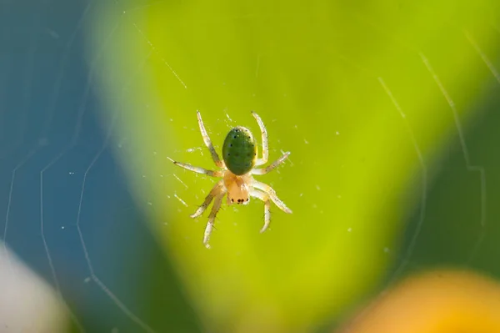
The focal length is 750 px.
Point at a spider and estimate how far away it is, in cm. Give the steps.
Pixel: (237, 173)
Edges: (207, 246), (252, 111)
Apparent span = sqrt((252 - 207)^2 + (246 - 111)^2) = 142 px
Real span: about 1.3 cm
Distance from the camera = focal length * real span / apparent span = 750 * 1.3 / 142 = 6.9 cm
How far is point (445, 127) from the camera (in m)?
0.06
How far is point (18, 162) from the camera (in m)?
0.07
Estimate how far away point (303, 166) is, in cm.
6.0
